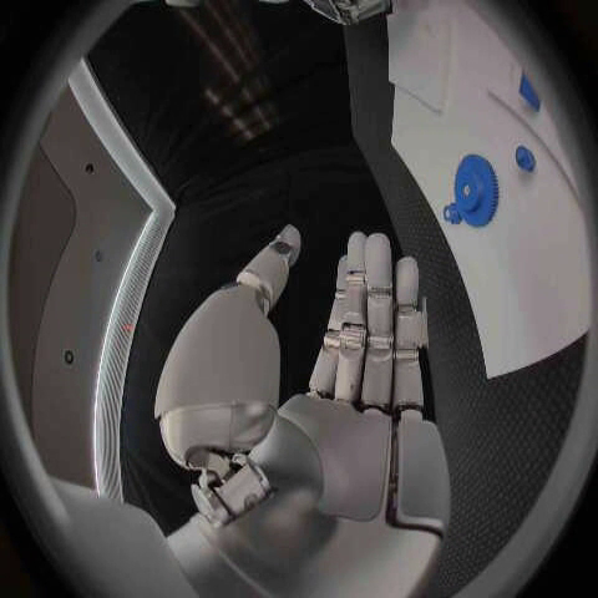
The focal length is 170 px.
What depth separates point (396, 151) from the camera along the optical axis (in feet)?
0.911

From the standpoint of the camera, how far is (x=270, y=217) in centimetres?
100.4

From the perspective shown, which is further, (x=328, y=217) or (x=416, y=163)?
(x=328, y=217)

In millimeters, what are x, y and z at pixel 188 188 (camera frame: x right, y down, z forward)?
(-1111, -873, 1324)

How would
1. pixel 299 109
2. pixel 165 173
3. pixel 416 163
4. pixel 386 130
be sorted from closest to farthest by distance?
pixel 416 163 < pixel 386 130 < pixel 299 109 < pixel 165 173

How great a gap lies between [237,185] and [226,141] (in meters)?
0.303

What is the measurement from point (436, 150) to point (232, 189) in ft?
4.629

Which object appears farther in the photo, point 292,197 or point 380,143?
point 292,197

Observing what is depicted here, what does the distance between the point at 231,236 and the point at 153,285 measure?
908 mm

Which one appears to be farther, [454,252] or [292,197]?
[292,197]

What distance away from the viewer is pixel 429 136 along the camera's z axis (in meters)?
0.163

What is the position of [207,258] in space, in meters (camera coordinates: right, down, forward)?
(-0.651, -0.229, 1.058)

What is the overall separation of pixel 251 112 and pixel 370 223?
99.4 centimetres

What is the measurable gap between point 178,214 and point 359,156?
5.602ft

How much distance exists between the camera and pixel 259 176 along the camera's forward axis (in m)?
1.171

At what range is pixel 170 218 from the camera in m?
1.398

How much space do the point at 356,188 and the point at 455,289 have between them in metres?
0.899

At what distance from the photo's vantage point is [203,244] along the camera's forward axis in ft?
3.655

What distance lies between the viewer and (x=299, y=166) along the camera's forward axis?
1087 mm

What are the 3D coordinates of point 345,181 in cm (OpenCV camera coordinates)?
(26.8, -58.9, 94.6)

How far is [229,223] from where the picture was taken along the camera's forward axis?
3.600 feet

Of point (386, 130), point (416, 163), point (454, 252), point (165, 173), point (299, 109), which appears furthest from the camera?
point (165, 173)

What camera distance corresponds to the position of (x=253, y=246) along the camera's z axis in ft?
3.185
